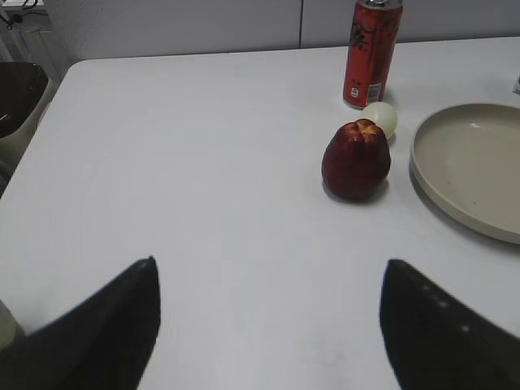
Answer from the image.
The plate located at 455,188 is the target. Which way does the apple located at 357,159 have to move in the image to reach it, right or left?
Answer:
right
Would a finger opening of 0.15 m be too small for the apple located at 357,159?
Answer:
no
